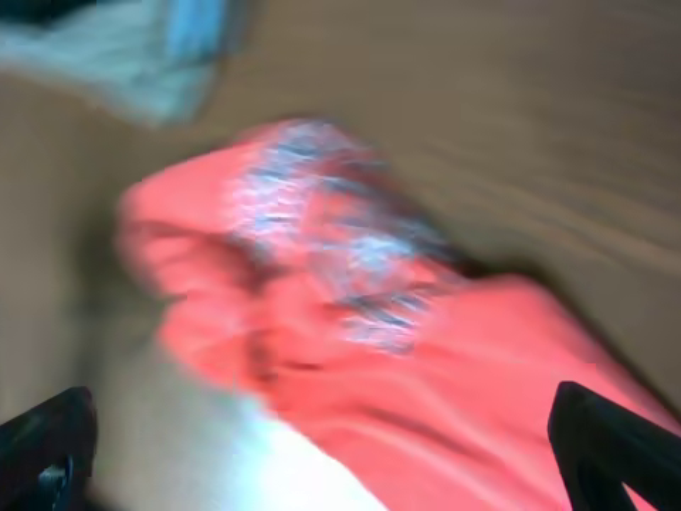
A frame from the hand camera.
Point (536, 449) lies at roughly 34 cm from the camera.
Along the camera's viewing axis, the T-shirt located at (439, 412) is 37 cm out.
Comparing point (545, 381) and point (70, 176), the smaller distance from the camera belongs to point (545, 381).
